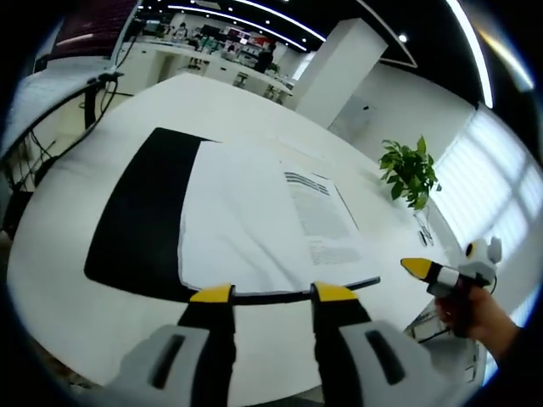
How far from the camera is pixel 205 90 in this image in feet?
1.946

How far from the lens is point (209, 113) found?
0.452 meters

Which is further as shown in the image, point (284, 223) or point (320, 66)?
point (320, 66)

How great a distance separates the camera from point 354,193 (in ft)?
1.811

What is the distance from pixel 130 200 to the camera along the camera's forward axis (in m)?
0.179

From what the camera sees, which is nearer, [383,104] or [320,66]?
[320,66]

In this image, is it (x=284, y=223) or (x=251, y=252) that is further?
(x=284, y=223)

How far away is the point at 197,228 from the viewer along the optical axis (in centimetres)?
20.7

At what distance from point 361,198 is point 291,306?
47.6 centimetres

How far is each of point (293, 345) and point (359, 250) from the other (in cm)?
23.7

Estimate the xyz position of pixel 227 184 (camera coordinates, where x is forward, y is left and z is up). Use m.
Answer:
(0.286, 0.074, 0.031)

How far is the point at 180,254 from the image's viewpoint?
6.89 inches

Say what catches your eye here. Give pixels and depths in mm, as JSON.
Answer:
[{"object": "folder", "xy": [136, 220], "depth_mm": 170}]

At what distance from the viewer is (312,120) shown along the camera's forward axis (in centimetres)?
272.9

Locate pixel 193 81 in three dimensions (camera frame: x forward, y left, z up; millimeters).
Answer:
(627, 367, 562)

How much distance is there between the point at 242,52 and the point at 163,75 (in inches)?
91.77

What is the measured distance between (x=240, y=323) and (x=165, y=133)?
1.178ft

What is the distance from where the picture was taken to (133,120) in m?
0.274
